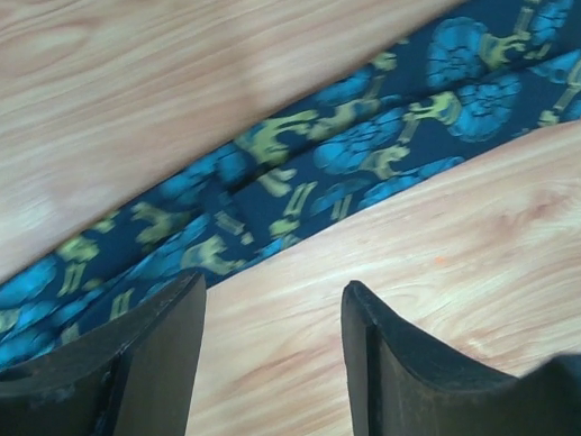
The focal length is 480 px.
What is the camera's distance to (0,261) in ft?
0.778

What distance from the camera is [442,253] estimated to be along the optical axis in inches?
10.66

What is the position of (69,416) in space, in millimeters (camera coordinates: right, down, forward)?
(-28, 25, 60)

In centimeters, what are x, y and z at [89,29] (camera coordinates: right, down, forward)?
(-8.7, -8.2, 20.9)

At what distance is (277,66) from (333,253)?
0.101 m

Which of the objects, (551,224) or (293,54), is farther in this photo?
(551,224)

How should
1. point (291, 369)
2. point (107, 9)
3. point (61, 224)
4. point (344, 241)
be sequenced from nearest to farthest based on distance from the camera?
1. point (107, 9)
2. point (61, 224)
3. point (344, 241)
4. point (291, 369)

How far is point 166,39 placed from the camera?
0.215 m

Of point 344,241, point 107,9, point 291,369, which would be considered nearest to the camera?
point 107,9

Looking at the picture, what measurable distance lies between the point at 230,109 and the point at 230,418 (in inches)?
7.18

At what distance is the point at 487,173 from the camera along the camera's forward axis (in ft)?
0.848

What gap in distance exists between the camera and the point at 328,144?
0.227 meters

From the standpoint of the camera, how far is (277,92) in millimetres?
229

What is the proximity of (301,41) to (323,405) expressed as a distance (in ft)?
0.688

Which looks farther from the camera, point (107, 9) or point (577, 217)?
point (577, 217)

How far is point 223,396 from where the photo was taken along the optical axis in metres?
0.282

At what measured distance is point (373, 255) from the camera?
265 millimetres

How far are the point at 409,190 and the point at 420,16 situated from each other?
0.279 ft

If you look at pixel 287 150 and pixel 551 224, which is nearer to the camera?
pixel 287 150

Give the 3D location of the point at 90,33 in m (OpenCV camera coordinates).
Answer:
(-0.087, -0.080, 0.210)

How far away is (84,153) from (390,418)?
7.81 inches

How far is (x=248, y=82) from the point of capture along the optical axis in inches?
8.90

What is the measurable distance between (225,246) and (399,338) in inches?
6.05
